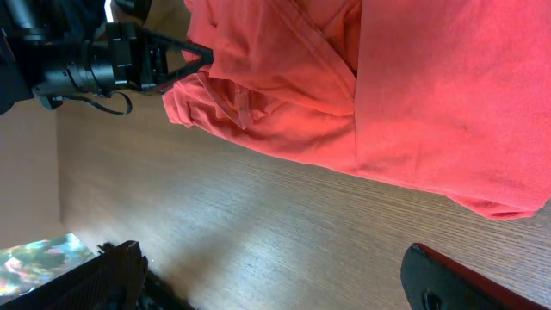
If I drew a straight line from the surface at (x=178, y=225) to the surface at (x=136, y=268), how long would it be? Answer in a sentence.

The Euclidean distance from the surface at (x=178, y=225) to the surface at (x=136, y=268) measures 0.377 m.

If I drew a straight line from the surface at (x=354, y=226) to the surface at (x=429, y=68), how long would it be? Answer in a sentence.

The Euclidean distance from the surface at (x=354, y=226) to the surface at (x=429, y=68) measures 0.148 m.

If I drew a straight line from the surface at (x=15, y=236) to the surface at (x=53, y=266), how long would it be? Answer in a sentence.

The Euclidean distance from the surface at (x=15, y=236) to the surface at (x=53, y=266) measures 1.798 m.

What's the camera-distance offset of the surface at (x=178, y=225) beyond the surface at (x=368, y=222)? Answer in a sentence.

Measured from the camera, the surface at (x=178, y=225) sits behind the surface at (x=368, y=222) by 0.193 m.

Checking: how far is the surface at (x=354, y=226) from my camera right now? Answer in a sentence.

Relative to the camera, the surface at (x=354, y=226) sits at a depth of 0.260 m.

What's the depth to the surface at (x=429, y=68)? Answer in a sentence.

From the look of it, the surface at (x=429, y=68) is 0.196 m from the camera.

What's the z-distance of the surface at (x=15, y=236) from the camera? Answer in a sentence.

The distance between the lens and the surface at (x=15, y=236) is 0.782 m.

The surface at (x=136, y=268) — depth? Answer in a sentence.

The distance from the camera to the surface at (x=136, y=268) comes out to 0.090 m.

